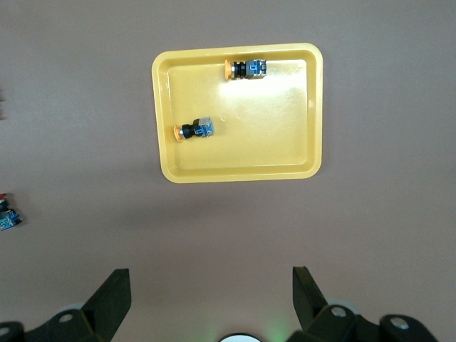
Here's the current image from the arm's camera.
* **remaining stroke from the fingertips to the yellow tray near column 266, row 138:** 430 millimetres.
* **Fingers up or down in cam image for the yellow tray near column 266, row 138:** Up.
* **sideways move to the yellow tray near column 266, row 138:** Right 93 millimetres.
